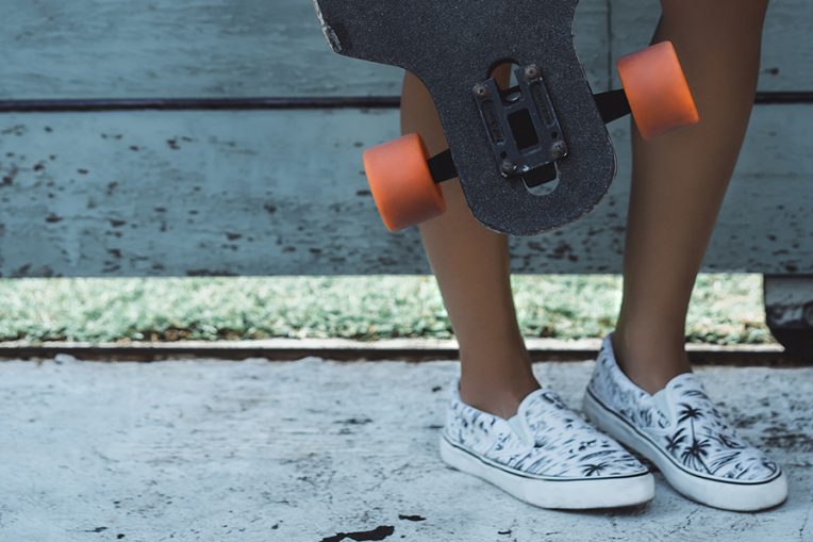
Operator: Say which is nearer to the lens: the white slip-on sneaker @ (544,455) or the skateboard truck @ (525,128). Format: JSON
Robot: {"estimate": "skateboard truck"}
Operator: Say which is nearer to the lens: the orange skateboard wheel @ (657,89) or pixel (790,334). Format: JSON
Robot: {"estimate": "orange skateboard wheel @ (657,89)"}
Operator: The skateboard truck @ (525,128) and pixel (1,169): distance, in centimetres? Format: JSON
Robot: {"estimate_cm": 106.0}
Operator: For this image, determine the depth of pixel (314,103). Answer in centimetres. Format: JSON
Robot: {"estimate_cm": 207.4}
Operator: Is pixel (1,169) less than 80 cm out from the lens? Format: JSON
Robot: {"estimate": false}
